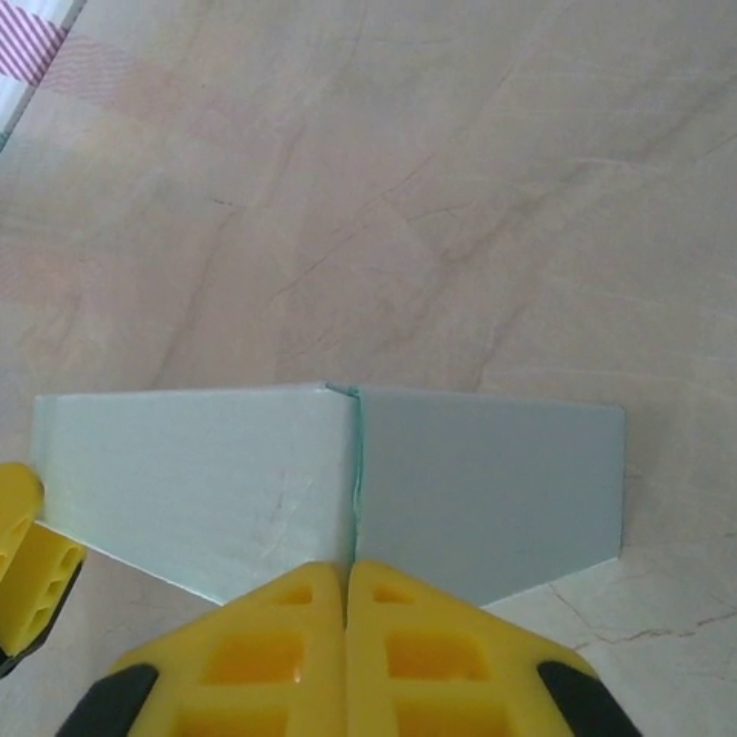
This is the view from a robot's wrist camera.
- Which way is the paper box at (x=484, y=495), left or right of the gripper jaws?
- Hmm, right.
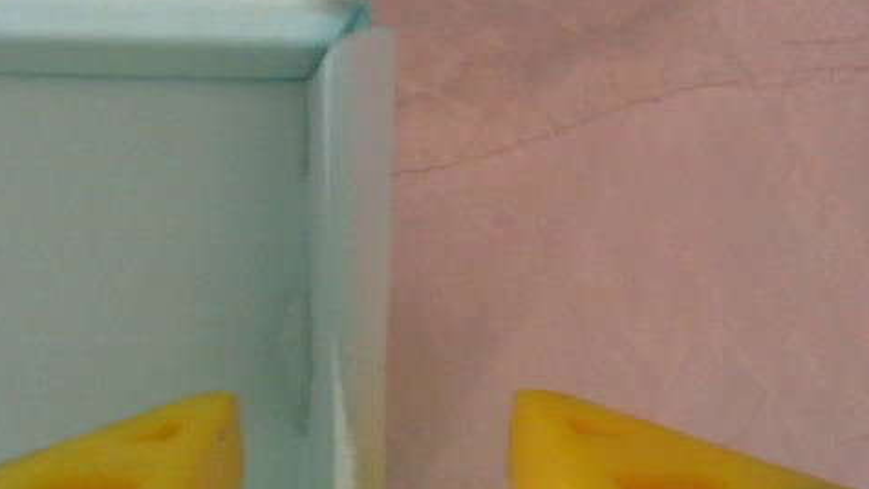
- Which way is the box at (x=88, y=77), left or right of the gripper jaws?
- Hmm, left.
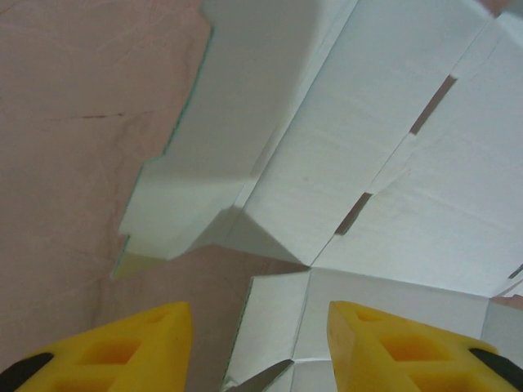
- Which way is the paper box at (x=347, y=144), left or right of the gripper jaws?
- Hmm, right.
